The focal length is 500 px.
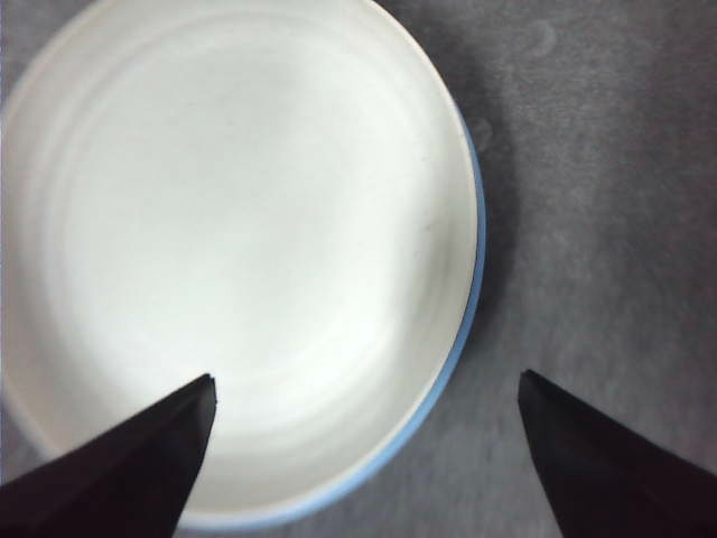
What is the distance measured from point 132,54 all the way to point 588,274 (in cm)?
20.7

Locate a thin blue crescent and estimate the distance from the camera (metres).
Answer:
(477, 224), 0.167 metres

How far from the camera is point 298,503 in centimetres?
17.4

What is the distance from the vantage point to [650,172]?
176mm

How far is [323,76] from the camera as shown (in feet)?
0.678

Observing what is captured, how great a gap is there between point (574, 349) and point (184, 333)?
15.4cm

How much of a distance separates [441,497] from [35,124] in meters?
0.232

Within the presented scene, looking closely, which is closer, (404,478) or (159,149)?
(404,478)

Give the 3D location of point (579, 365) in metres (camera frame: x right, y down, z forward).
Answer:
(0.073, 0.034, 0.174)

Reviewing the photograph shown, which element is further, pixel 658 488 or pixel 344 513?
pixel 344 513

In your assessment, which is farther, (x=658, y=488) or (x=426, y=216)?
(x=426, y=216)

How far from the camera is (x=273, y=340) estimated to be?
0.206m

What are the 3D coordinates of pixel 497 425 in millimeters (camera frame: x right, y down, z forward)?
(46, 56, 179)

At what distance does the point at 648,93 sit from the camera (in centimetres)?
18.0

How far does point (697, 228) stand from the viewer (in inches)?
6.69

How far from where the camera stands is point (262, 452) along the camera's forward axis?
7.78 inches

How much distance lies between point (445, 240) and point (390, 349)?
0.044 m

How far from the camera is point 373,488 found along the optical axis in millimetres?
188
